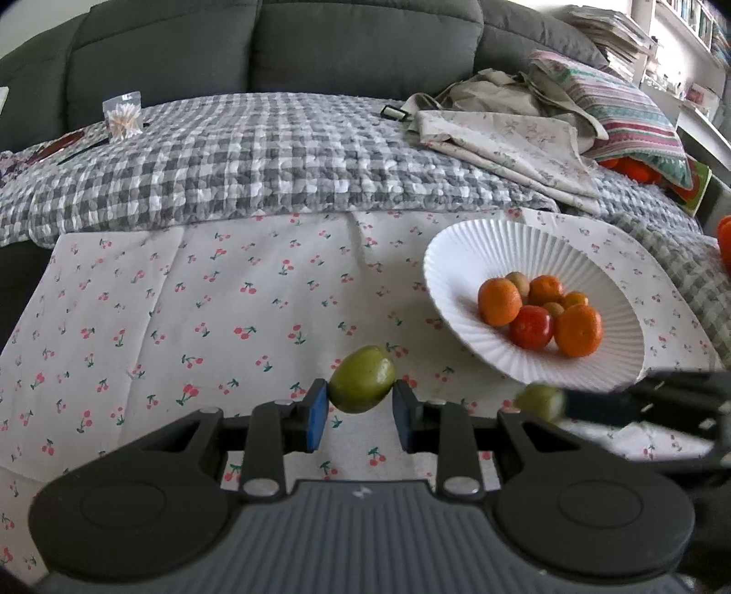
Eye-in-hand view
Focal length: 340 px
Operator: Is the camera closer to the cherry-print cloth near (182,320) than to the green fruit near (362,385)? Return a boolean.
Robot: false
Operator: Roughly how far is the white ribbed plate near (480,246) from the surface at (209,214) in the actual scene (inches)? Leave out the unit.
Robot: 11.2
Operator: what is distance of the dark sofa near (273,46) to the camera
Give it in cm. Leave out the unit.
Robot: 63.6
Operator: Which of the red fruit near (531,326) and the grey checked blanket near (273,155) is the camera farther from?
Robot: grey checked blanket
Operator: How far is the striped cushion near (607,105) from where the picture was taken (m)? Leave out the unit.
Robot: 0.471
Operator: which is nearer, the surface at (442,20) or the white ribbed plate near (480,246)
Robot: white ribbed plate near (480,246)
